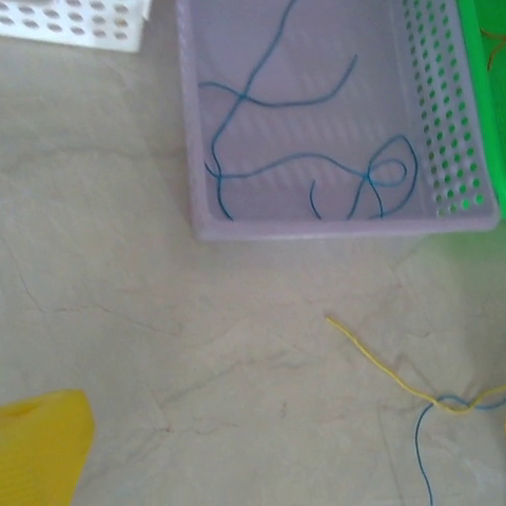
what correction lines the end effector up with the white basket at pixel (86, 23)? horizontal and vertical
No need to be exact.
Left 149 millimeters; up 92 millimeters.

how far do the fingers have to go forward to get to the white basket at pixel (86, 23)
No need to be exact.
Approximately 267 millimeters.

